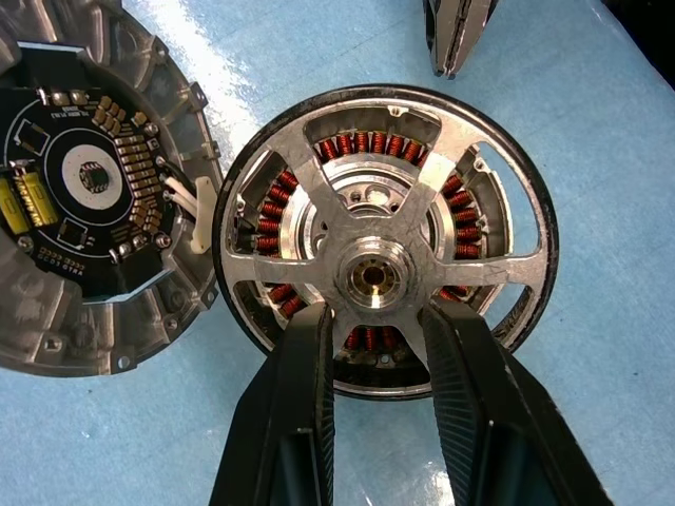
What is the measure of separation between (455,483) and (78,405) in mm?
148

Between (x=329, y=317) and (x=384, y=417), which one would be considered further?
(x=384, y=417)

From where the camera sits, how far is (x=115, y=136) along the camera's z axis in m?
0.101

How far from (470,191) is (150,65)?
0.098 meters

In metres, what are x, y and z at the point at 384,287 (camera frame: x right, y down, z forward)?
(0.010, 0.006, 0.099)

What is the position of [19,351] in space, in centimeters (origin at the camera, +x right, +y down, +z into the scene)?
(-5.7, 1.6, 7.2)

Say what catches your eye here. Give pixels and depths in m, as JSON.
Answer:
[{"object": "rotor", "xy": [385, 236], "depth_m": 0.095}]

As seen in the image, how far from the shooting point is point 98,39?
9.4 cm

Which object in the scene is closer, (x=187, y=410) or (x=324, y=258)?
(x=324, y=258)

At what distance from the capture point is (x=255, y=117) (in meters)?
0.170

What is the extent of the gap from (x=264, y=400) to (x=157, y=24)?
17.7 cm

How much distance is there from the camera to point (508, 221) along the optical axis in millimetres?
126

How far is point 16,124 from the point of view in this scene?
0.260ft

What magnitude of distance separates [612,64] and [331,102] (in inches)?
5.71

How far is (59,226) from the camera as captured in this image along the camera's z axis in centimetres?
8.6

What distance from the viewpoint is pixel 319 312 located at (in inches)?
3.65

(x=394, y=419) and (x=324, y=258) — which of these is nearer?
(x=324, y=258)

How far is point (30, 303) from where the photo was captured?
75 millimetres
